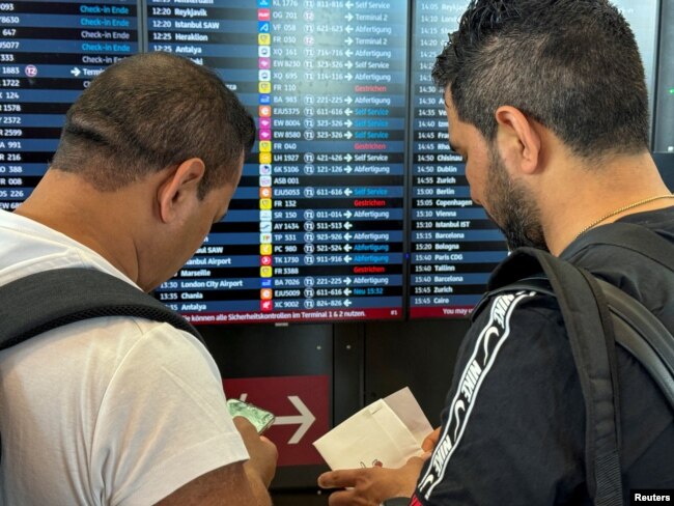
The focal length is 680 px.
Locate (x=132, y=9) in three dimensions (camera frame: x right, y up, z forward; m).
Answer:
(-0.73, 0.86, 2.41)

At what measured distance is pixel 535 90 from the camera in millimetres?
1248

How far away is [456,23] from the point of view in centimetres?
258

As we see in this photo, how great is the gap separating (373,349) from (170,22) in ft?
4.85

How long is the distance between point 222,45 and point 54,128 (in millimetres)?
667

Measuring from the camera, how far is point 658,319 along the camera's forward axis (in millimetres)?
915

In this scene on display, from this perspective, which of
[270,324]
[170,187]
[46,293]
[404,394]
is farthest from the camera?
[270,324]

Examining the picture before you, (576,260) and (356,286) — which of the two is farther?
(356,286)

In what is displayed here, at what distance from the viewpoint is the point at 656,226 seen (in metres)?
1.05

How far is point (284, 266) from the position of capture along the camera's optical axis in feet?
8.41

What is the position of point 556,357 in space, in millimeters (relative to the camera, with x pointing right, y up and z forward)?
(300, -142, 926)

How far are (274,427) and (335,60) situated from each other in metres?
1.46

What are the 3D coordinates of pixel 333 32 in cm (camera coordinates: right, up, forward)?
(-1, 82, 251)

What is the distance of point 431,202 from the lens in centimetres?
263

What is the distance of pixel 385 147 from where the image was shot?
2580 millimetres

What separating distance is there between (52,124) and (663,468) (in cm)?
220

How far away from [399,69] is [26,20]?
4.37ft

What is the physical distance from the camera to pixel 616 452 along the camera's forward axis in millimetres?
857

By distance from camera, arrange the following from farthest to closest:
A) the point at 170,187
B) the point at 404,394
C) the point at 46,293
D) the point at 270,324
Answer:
the point at 270,324, the point at 404,394, the point at 170,187, the point at 46,293

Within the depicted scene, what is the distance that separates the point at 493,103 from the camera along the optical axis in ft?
4.31

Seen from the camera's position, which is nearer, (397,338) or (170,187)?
(170,187)

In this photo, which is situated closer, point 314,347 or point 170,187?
point 170,187

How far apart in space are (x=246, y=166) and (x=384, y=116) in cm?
55
